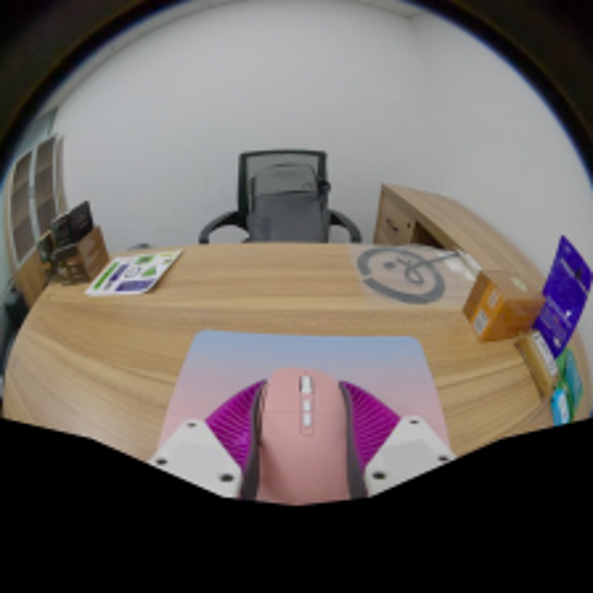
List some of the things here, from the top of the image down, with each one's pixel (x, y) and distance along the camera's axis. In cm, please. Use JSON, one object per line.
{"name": "black office chair", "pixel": [284, 194], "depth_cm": 89.8}
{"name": "gray backpack", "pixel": [289, 202], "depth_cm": 89.9}
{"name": "wooden cabinet", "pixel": [398, 223], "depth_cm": 86.9}
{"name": "white printed paper", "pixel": [136, 273], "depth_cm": 36.2}
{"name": "clear plastic bag", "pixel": [390, 276], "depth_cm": 34.9}
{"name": "pink blue mouse pad", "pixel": [218, 366], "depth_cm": 22.0}

